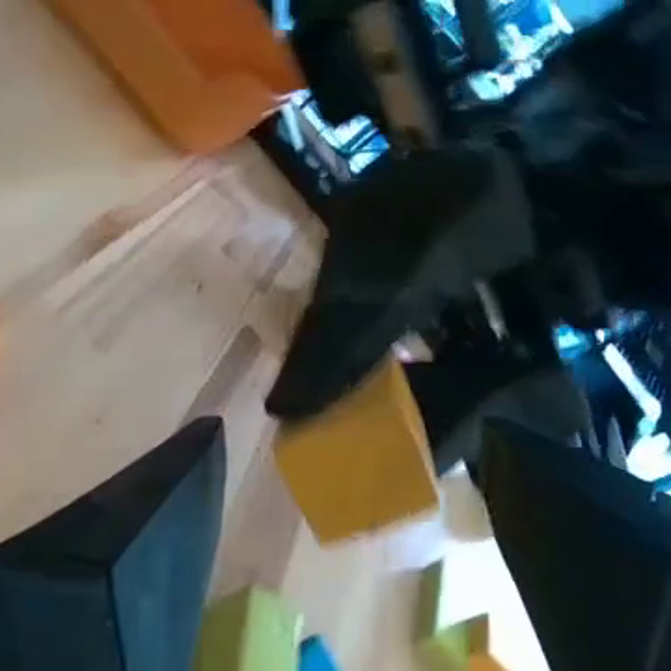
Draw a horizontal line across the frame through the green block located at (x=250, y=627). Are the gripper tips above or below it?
Above

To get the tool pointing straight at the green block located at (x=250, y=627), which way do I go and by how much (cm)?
Left by 3.0 centimetres and down by 12.3 centimetres

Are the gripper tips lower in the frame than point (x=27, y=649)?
No

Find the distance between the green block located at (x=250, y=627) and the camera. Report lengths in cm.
22.3 centimetres

